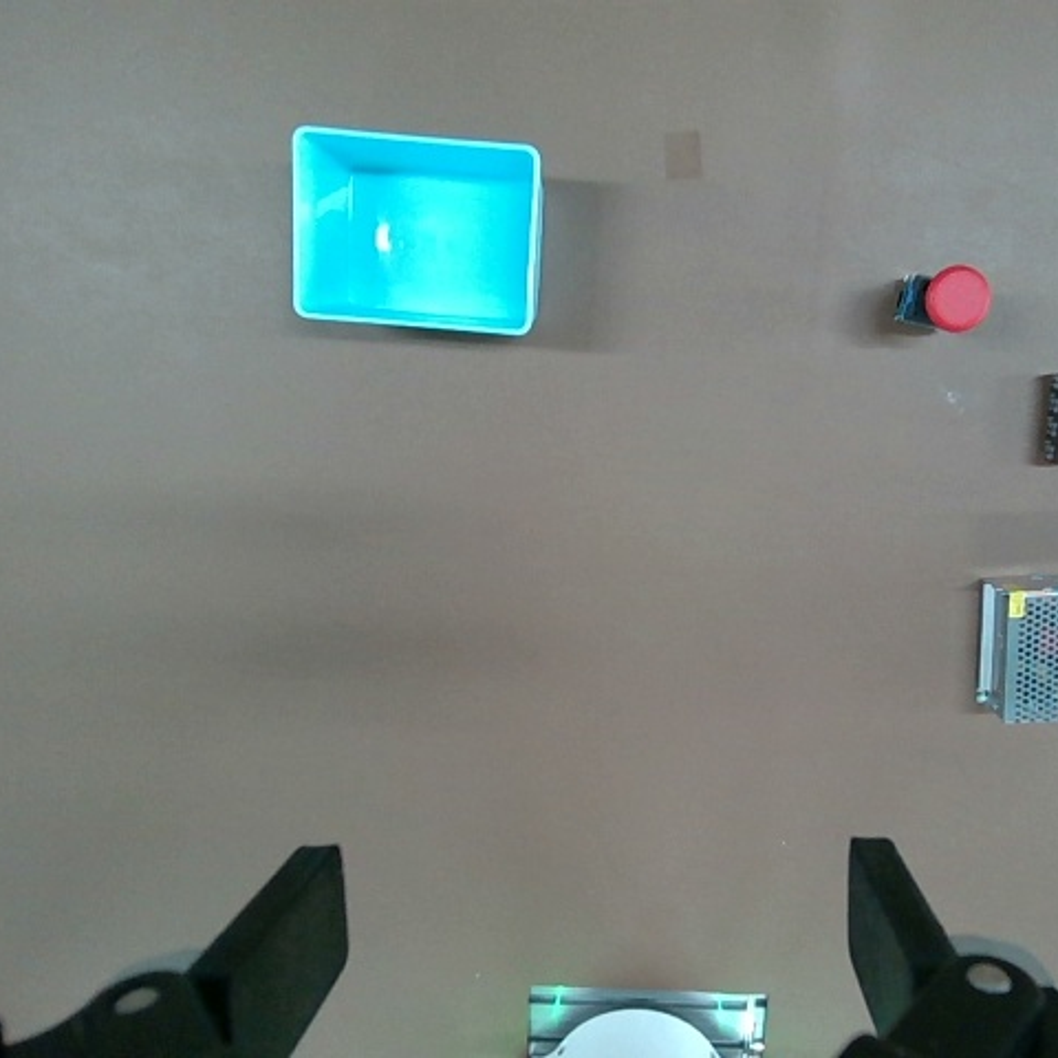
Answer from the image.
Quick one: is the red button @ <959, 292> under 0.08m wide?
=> yes
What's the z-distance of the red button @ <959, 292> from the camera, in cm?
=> 50cm
